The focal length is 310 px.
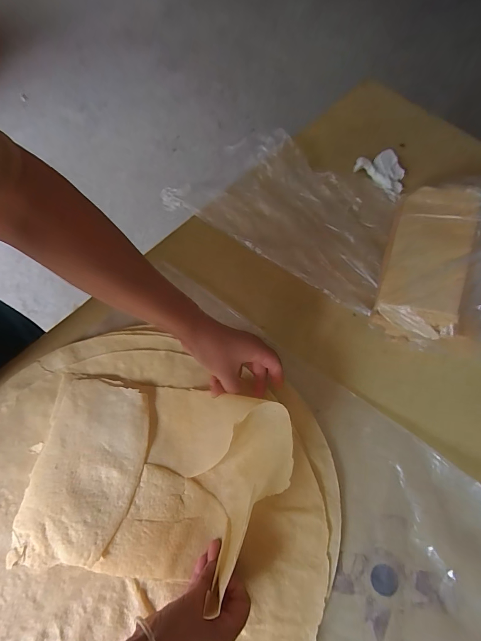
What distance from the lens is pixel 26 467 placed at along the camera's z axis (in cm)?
42.5

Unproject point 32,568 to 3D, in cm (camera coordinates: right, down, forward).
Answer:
(-27.2, 32.4, 36.8)

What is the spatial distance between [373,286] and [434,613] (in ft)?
1.58

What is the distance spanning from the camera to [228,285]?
23.03 inches

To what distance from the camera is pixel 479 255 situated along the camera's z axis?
0.47 metres

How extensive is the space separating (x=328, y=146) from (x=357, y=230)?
459 mm

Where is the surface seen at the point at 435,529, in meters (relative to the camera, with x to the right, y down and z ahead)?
(0.264, 0.286, 0.401)

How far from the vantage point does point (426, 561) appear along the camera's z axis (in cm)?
39.0

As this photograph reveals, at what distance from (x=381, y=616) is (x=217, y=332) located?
422 millimetres

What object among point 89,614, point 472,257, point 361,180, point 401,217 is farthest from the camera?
point 361,180

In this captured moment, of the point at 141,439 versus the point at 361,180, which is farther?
the point at 361,180

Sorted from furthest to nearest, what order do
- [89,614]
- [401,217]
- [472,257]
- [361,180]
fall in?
[361,180]
[401,217]
[472,257]
[89,614]

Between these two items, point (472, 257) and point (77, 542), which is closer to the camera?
point (77, 542)

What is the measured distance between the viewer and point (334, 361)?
53.5cm

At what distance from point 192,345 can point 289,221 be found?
351 millimetres

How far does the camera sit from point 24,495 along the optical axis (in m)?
0.40

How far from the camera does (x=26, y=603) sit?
35.5 cm

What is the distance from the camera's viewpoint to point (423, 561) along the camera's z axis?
391 millimetres

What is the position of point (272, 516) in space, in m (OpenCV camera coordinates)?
(0.043, 0.269, 0.400)

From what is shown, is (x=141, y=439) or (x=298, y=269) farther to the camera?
(x=298, y=269)

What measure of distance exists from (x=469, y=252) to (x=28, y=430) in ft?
2.29

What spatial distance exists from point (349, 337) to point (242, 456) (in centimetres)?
27.5

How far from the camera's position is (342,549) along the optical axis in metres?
0.39
